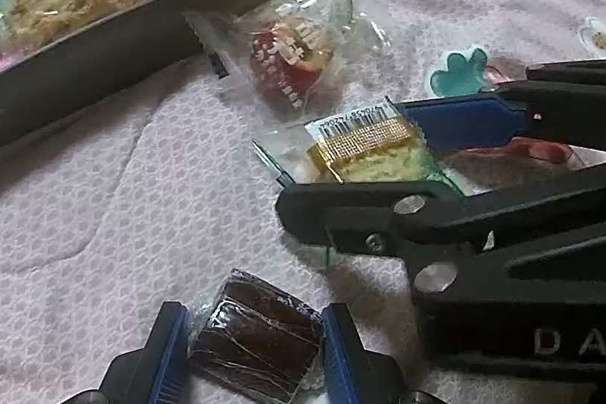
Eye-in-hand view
The camera's distance to the brown cake at (255,344) comes out to 10.6 cm.
To fit around the brown cake at (255,344), the fingers should spread 3.0 cm.
